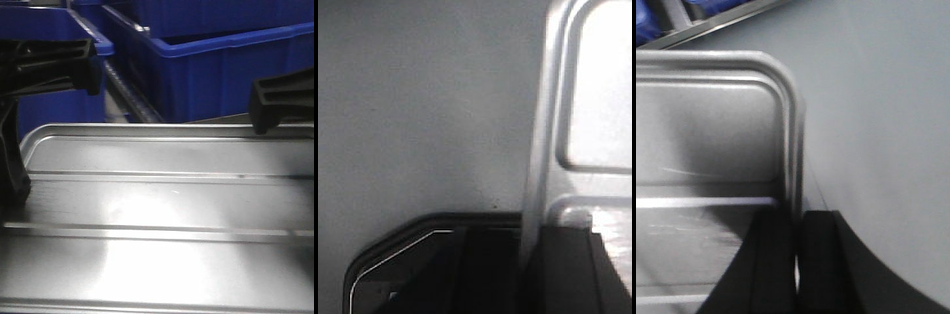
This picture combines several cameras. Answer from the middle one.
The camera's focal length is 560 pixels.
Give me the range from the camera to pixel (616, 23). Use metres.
0.135 m

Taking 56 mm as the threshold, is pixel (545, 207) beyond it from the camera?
Yes

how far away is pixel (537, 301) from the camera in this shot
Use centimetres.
9.7 cm

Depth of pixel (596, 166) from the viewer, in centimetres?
14.0 cm

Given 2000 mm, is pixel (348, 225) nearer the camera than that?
Yes

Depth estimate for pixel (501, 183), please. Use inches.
39.8 in

